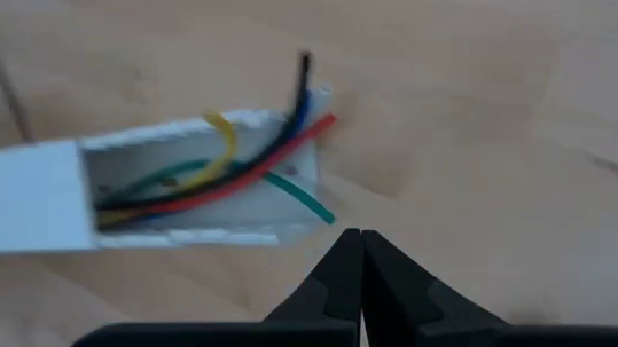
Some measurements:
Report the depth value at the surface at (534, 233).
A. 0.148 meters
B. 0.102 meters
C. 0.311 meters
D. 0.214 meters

A

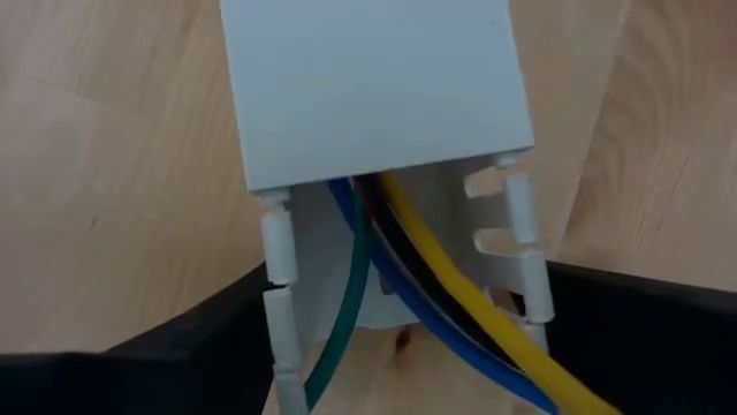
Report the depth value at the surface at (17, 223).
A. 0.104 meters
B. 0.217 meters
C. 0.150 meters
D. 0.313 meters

A

